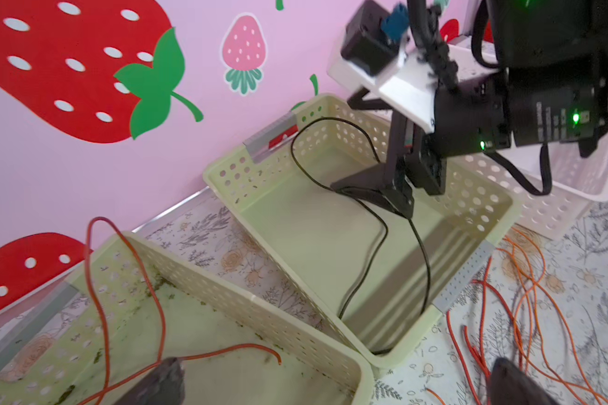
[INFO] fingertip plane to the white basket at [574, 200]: 21.2 cm
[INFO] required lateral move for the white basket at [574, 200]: Right
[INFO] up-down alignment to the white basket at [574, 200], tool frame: 5.6 cm down
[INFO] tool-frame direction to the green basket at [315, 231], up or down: Down
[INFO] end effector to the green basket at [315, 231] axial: 27.7 cm
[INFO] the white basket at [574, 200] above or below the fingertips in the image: Above
